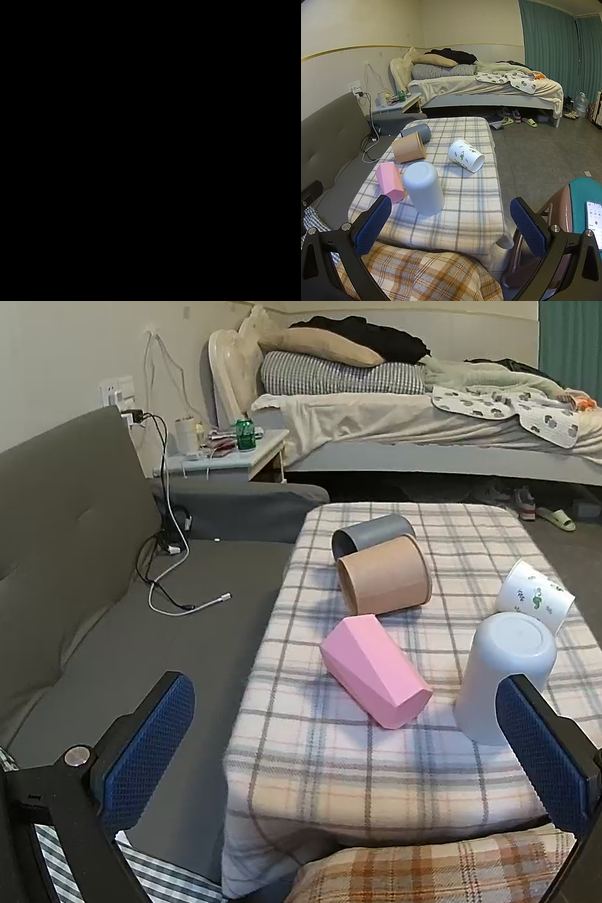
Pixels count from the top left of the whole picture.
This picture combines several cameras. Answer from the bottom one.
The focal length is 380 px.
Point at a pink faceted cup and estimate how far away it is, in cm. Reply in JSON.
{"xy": [374, 672], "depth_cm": 30.7}
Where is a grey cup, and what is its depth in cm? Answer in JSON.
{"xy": [370, 533], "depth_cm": 49.0}
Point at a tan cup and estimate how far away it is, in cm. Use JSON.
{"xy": [385, 575], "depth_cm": 41.1}
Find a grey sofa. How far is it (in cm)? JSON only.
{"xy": [19, 579], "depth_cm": 54.7}
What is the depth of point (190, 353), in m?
1.358
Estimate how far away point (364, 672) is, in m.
0.311
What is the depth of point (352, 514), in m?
0.696
